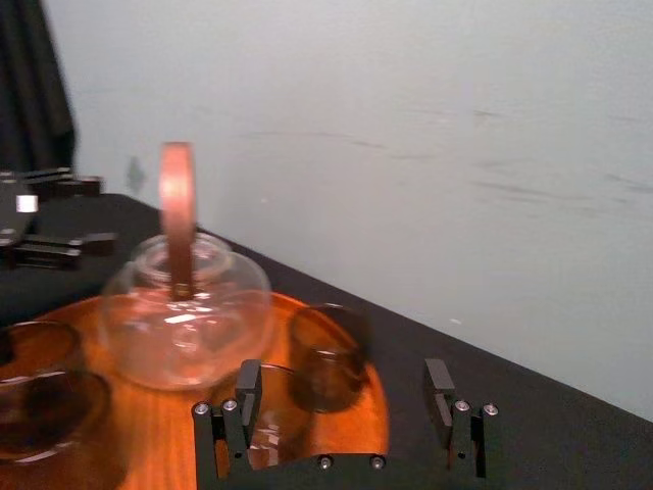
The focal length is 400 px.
Which object, the spot at pixel (375,215) or the spot at pixel (196,42), has more distance to the camera? -> The spot at pixel (196,42).
Which object, the spot at pixel (62,32) or the spot at pixel (243,260), has more distance to the camera? -> The spot at pixel (62,32).
Could you tell me how far apart the spot at pixel (370,225) and the spot at pixel (317,175) really are? -> 92 millimetres.
Give the 3D distance separating the spot at pixel (375,215) and the spot at pixel (196,42). -> 363 millimetres.
